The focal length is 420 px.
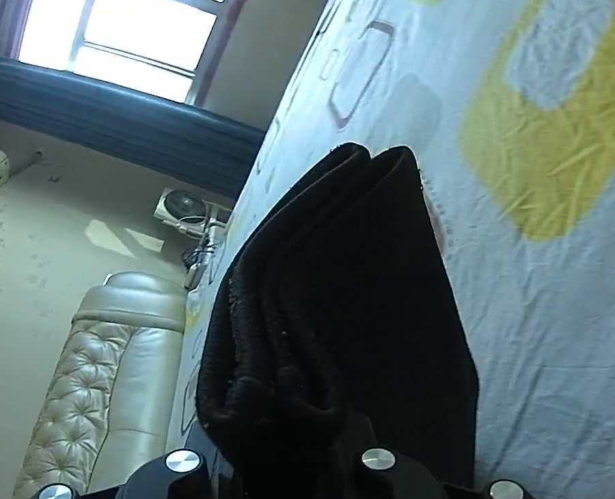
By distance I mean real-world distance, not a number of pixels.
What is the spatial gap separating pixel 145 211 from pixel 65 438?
76.48 inches

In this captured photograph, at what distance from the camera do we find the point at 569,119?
0.857ft

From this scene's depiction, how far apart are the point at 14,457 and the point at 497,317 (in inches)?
69.53

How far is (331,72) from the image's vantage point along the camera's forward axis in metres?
0.994

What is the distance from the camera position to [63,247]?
225.7cm

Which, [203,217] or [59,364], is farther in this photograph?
[203,217]

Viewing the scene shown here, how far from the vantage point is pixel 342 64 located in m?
0.924

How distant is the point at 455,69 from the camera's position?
0.447m

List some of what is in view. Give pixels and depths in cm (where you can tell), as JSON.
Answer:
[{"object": "window", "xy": [135, 16]}, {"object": "cream tufted sofa", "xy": [101, 371], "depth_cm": 152.3}, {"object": "pants", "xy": [347, 296]}]

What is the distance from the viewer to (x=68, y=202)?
2.573 m

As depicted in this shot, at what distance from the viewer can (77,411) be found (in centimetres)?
132.8

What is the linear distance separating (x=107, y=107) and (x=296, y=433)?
302.3cm

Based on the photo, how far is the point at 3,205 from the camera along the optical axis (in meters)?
2.241

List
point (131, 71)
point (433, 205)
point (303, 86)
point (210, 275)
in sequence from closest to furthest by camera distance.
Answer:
point (433, 205) → point (303, 86) → point (210, 275) → point (131, 71)

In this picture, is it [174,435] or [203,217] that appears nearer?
[174,435]

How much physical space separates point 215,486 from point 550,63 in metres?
0.381

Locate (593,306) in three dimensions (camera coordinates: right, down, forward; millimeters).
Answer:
(168, 30, 202)

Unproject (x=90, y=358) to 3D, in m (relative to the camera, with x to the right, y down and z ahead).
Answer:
(-0.914, 0.454, 1.560)
